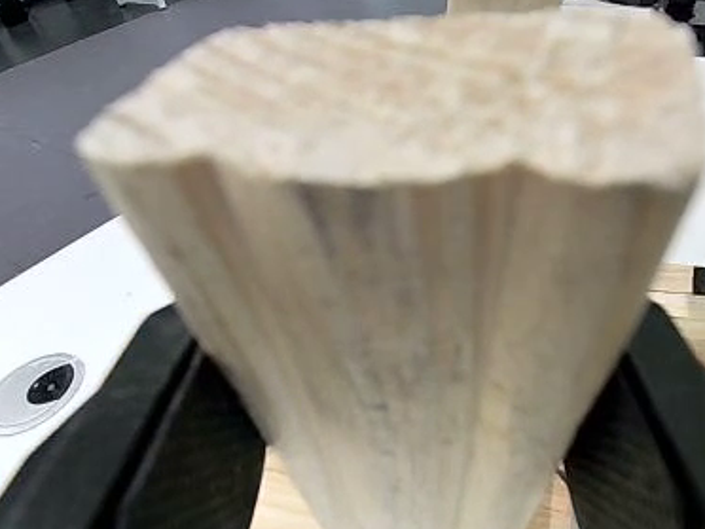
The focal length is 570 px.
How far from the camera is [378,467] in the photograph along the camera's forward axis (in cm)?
7.7

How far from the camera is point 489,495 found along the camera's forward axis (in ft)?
0.26

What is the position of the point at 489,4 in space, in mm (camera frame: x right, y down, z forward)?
(44, -84, 181)

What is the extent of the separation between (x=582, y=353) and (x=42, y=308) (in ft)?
1.55

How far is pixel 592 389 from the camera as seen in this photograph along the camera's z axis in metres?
0.06

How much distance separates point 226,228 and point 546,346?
0.106 feet

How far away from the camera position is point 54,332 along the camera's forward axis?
433 mm

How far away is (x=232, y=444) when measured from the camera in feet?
0.24

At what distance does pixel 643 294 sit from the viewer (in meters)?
0.05

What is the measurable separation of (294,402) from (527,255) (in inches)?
1.40

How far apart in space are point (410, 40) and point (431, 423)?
0.139 ft

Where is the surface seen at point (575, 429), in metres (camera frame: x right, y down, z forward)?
(0.027, 0.021, 0.067)

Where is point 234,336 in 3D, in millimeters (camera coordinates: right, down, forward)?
(-12, 8, 64)

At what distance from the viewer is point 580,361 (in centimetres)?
5.6

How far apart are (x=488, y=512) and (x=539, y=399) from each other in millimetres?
33

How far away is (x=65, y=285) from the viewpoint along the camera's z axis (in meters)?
0.48

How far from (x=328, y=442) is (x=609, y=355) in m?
0.04

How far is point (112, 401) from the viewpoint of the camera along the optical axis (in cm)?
6.5
